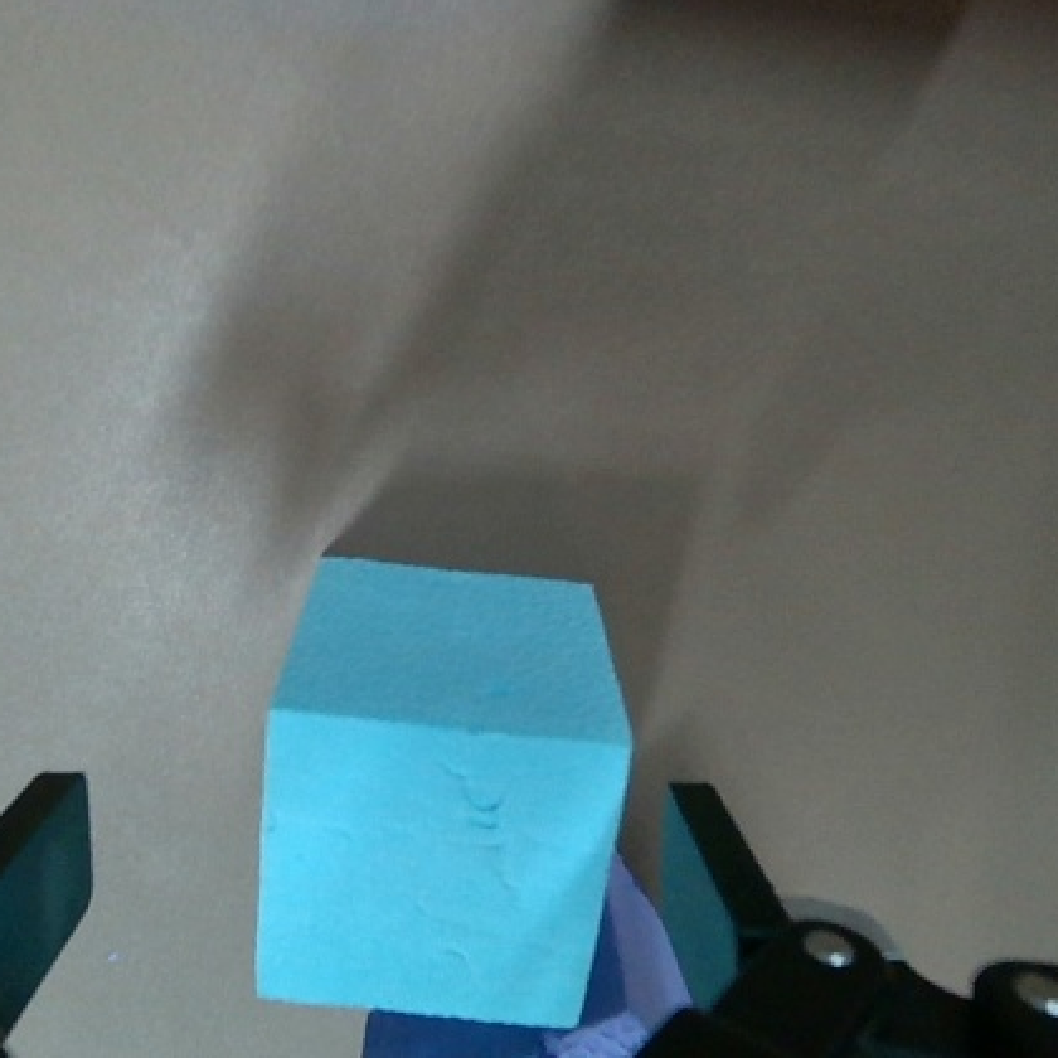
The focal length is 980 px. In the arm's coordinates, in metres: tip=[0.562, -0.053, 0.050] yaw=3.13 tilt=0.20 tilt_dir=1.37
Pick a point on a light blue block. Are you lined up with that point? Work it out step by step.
Light blue block: pixel (449, 741)
Going straight down, the gripper lands at: (377, 833)
Gap right in the picture ≈ 0.013 m
Gap up in the picture ≈ 0.022 m
Picture right, in the arm's axes = (cos(yaw), sin(yaw)) = (cos(3.13), sin(3.13)) = (-1.000, 0.012)
Picture up, in the arm's axes = (-sin(yaw), cos(yaw)) = (-0.012, -1.000)
Move = gap right × picture right + gap up × picture up = 0.013 × (-1.000, 0.012) + 0.022 × (-0.012, -1.000) = (-0.013, -0.022) m
New position = tip + move = (0.562, -0.053) + (-0.013, -0.022) = (0.549, -0.075) m
Length of the move = √((-0.013)² + (-0.022)²) = 0.026 m
Lined up (within 0.02 m)? 0.026 ≥ 0.02, so no
